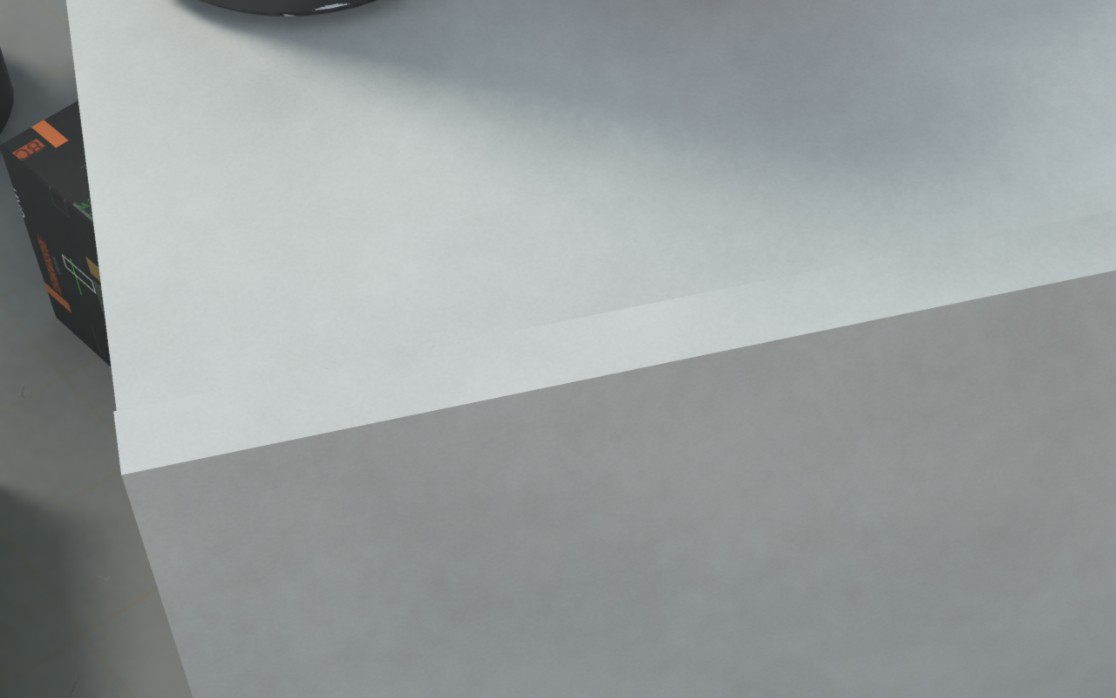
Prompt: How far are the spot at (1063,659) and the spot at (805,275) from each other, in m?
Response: Around 0.17 meters.

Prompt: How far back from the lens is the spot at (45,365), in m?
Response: The depth is 0.74 meters.

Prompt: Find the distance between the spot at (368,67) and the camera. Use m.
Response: 0.42 meters or so.

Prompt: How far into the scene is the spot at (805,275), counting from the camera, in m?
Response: It's about 0.37 meters away.

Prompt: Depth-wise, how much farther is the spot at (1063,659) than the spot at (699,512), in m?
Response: The gap is 0.09 meters.

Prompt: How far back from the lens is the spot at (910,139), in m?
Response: About 0.40 meters.

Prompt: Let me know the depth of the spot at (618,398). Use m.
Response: About 0.36 meters.

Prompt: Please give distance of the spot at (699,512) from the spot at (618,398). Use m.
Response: approx 0.05 meters

